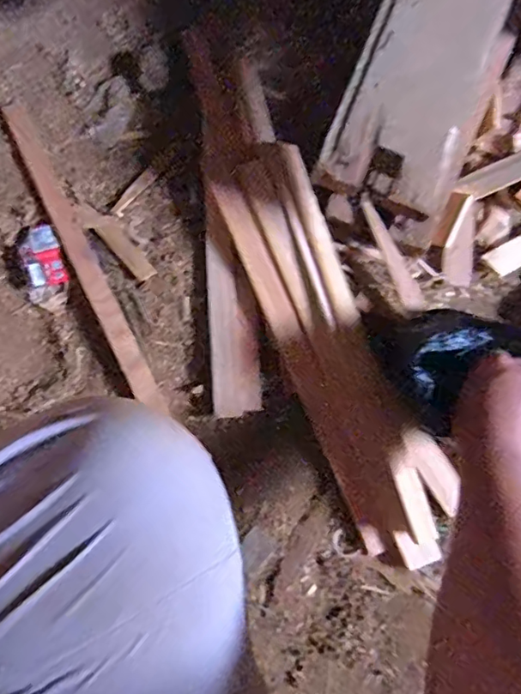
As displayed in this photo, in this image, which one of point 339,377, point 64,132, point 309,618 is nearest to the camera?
point 309,618

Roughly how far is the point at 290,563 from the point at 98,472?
30.7 centimetres

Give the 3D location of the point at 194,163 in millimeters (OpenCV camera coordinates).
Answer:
(-90, -249, 710)

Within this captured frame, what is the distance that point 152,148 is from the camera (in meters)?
0.718

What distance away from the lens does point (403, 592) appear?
1.863 ft

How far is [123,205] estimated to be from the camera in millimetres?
701

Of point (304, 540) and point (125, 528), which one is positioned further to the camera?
point (304, 540)

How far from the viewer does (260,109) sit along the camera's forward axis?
2.434 ft

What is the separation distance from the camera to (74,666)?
32.3 centimetres

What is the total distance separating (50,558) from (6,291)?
42.8 cm

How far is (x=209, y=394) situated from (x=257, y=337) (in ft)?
0.292

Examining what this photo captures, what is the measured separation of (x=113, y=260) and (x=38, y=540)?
412 mm

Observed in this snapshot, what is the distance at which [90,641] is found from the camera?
0.325 meters

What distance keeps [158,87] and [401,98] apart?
0.354m

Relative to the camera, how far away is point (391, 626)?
56.2 centimetres

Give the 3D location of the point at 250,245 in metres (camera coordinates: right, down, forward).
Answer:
(-0.013, -0.129, 0.674)

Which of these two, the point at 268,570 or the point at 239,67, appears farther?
the point at 239,67

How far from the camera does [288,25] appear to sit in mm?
745

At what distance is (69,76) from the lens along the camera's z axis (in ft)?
2.443

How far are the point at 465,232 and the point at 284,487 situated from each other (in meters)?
0.401

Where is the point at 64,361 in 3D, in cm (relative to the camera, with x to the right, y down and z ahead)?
(-23.6, 1.7, 63.9)

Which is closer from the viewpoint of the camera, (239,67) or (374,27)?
(374,27)

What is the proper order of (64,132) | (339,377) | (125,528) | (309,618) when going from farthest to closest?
(64,132), (339,377), (309,618), (125,528)
